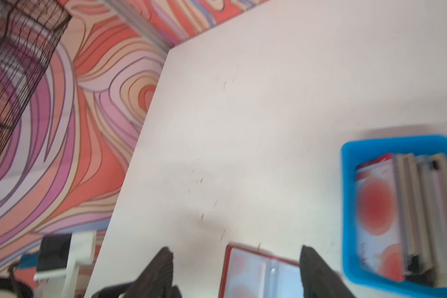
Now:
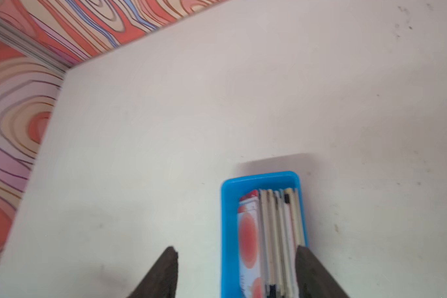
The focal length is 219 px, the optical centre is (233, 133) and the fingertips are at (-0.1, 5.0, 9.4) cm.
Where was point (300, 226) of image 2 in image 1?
out of view
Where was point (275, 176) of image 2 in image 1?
[420, 139]
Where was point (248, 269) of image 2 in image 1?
[374, 236]
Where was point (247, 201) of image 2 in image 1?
[375, 166]
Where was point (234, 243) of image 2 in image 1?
[352, 208]
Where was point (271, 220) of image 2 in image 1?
[411, 187]
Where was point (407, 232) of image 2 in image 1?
out of view
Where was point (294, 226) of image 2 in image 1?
out of view
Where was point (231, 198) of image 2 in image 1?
[352, 162]
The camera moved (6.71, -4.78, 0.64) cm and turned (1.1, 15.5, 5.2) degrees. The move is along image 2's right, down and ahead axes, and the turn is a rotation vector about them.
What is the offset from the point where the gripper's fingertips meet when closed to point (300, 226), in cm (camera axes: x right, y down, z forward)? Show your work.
Same point in image 1: out of view, so can't triangulate
Depth: about 21.7 cm
Right of the camera: about 6.7 cm
Down from the camera: about 8.6 cm
Offset = (right, down, depth) - fingertips = (6.7, 8.6, 21.7) - (-0.1, 5.0, 9.4) = (6.8, 3.6, 12.3) cm
Between the fingers? no
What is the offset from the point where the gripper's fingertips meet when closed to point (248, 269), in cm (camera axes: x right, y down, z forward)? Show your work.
Same point in image 1: (374, 236)
Lens distortion: small
With the camera's turn undone = (374, 236) rotated by (-1.1, -15.5, -5.2) degrees = (309, 219)
Shift in x = 309 - 248 = 61 px
Pixels from centre = 309 - 233 = 76 px
Depth = (focal length * move right - pixels from centre * move ahead) / shift = (219 * 6.71 - 76 * 0.64) / 61 = (1469.49 - 48.64) / 61 = 1420.85 / 61 = 23.3 cm
Right of the camera: about 1.7 cm
Down from the camera: about 13.5 cm
Offset = (right, down, depth) - fingertips = (1.7, 13.5, 23.3) - (-0.1, 5.0, 9.4) = (1.8, 8.5, 13.9) cm
Between the fingers? no
